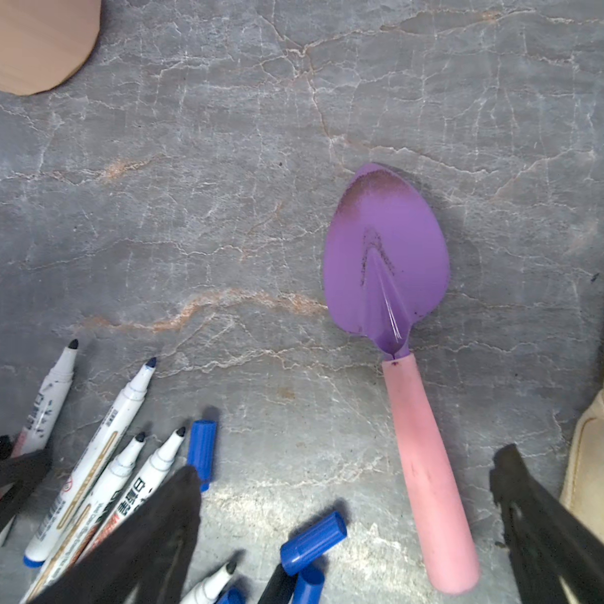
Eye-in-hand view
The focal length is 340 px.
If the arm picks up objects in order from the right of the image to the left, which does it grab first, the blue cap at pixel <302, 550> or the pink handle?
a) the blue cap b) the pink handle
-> b)
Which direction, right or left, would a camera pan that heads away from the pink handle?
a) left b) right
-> a)
